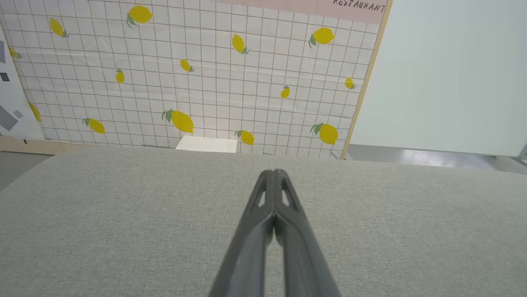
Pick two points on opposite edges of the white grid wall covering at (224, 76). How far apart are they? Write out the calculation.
True size ≈ 118.3 cm
Edges: (15, 64), (362, 84)
Size in the image = √((362 − 15)² + (84 − 64)²) = 348 px
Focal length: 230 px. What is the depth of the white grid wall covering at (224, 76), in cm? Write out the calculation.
Distance = focal length × true size ÷ size in the image = 230 × 118.3 ÷ 348 = 78.2 cm
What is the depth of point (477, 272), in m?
0.243
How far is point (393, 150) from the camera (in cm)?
116.0
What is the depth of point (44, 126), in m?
0.855
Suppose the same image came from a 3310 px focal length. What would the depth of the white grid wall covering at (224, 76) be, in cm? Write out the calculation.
Distance = focal length × true size ÷ size in the image = 3310 × 118.3 ÷ 348 = 1125.2 cm
